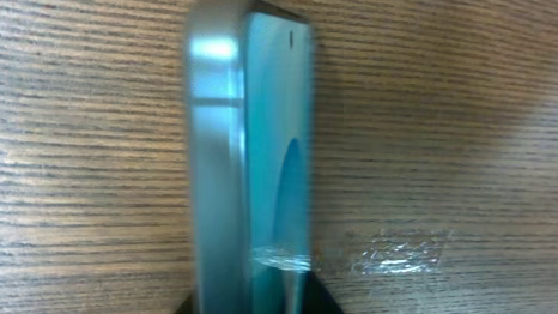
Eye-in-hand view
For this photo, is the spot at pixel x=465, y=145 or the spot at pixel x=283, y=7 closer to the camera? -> spot at pixel x=283, y=7
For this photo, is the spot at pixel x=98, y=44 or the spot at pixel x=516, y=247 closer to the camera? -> spot at pixel x=98, y=44
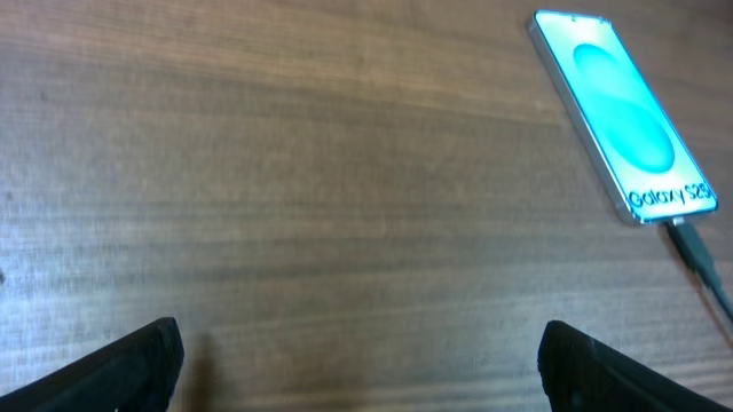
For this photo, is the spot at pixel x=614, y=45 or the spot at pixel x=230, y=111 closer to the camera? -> spot at pixel x=230, y=111
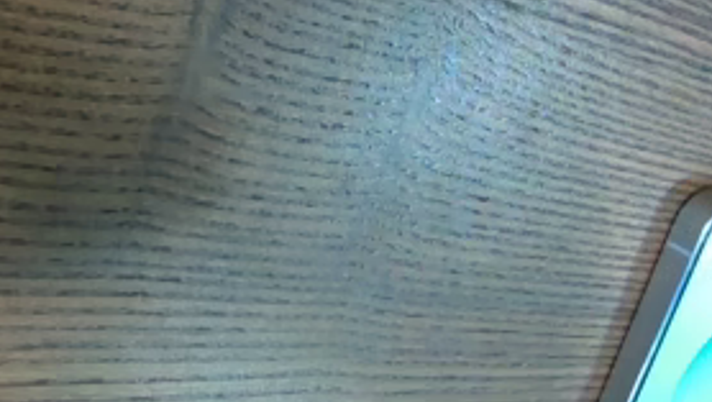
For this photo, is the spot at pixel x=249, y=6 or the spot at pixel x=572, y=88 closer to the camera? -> spot at pixel x=249, y=6
